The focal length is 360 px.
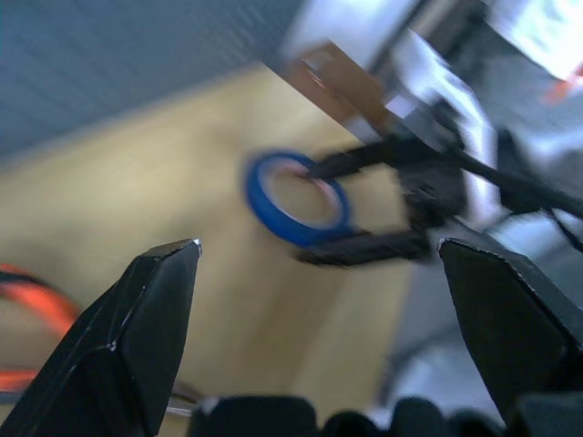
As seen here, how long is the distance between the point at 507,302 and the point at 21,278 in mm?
222

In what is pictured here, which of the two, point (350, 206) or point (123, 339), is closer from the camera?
point (123, 339)

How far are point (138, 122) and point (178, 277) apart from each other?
0.895 feet

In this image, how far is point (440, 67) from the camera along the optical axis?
0.173 m

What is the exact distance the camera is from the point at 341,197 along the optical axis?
1.146 ft

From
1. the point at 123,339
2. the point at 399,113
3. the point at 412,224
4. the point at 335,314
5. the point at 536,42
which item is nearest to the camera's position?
the point at 123,339

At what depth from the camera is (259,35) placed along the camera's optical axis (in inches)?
16.71

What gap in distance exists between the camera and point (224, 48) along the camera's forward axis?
377 millimetres

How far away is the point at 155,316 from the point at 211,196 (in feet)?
0.766

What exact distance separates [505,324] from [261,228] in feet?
0.780

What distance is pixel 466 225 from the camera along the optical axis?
0.638 ft

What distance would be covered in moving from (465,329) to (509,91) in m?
0.991

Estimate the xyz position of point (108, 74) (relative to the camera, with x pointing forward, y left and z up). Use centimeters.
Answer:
(25.8, 13.3, 10.7)

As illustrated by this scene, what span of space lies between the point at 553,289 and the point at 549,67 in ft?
3.392

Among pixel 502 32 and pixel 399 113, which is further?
pixel 502 32

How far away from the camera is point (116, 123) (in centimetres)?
30.3

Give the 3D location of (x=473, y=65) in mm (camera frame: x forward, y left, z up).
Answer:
(879, -448, 385)

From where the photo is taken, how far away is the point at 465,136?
17.2 cm

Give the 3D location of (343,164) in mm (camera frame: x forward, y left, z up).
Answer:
(258, -37, 40)

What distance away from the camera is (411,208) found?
205 millimetres

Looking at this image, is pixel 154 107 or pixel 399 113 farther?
pixel 154 107

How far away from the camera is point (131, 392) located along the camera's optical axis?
64mm

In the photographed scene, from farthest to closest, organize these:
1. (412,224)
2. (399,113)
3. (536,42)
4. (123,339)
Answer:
(536,42) → (412,224) → (399,113) → (123,339)
